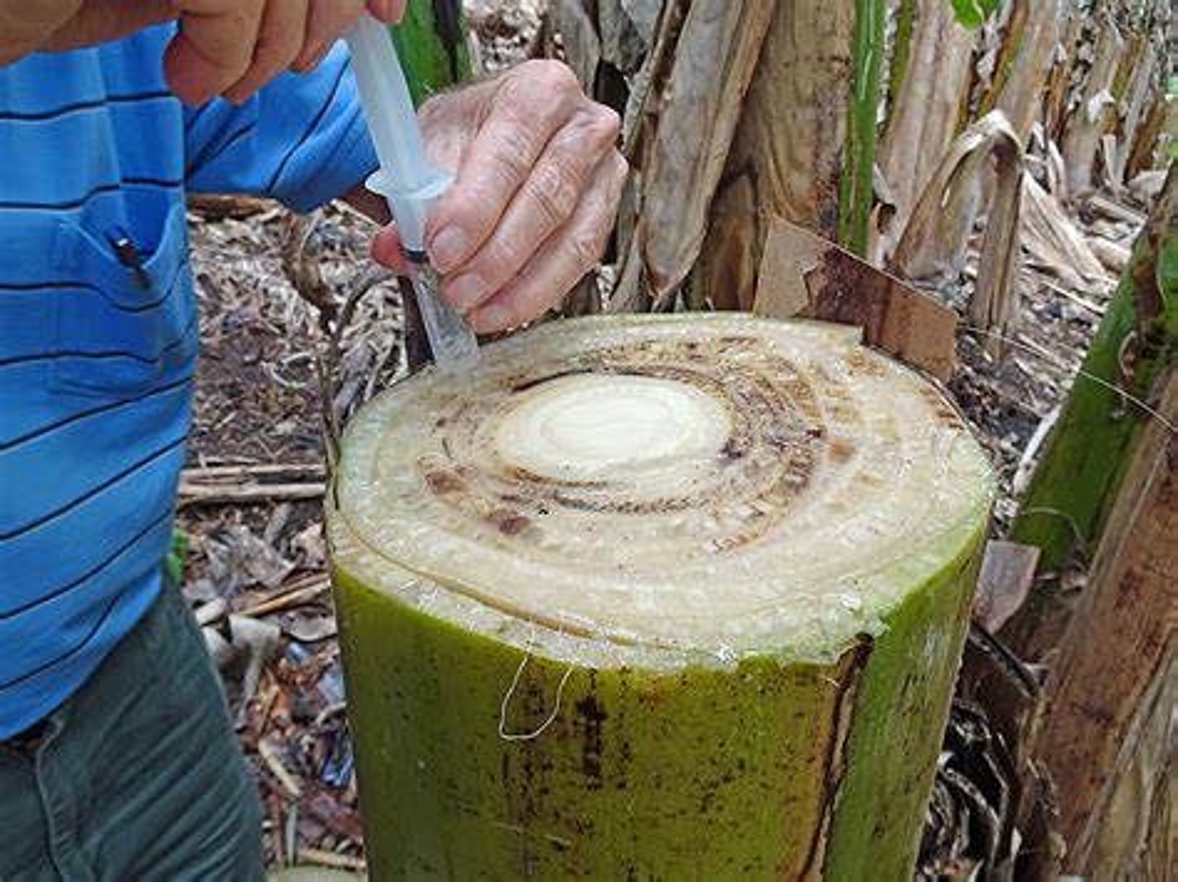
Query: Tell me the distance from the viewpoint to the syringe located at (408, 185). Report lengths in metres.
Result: approximately 0.81 m
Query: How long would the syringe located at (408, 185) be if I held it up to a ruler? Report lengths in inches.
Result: approximately 6 in
